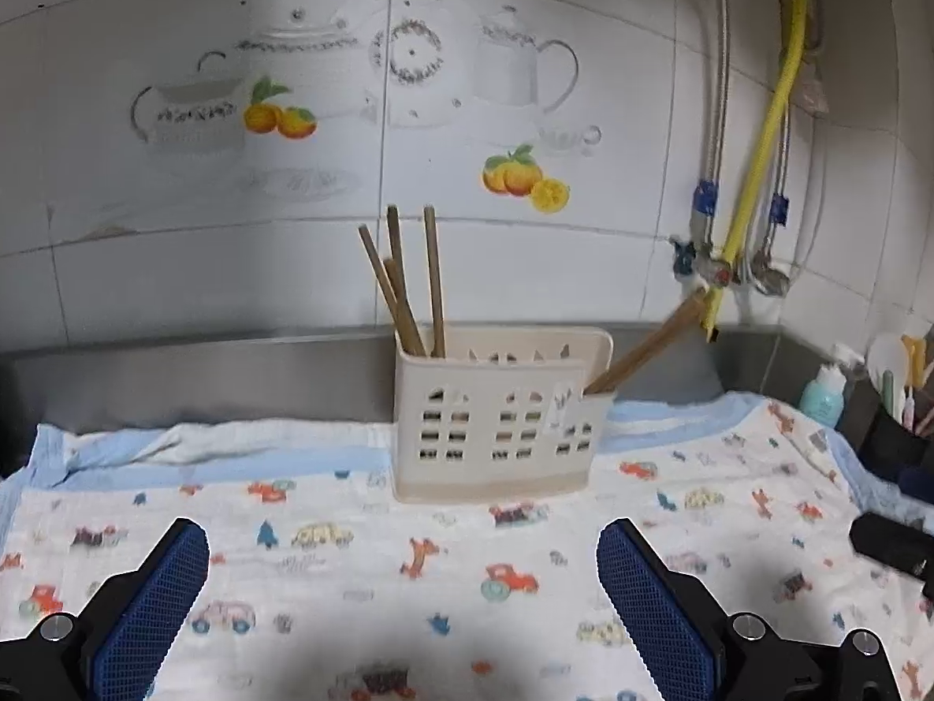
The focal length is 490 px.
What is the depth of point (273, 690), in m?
0.256
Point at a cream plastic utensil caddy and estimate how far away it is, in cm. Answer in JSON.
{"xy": [496, 419], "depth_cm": 38.8}
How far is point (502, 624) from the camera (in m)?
0.313
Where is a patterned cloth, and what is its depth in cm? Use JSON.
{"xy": [395, 699], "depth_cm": 25.8}
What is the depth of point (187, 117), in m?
0.354
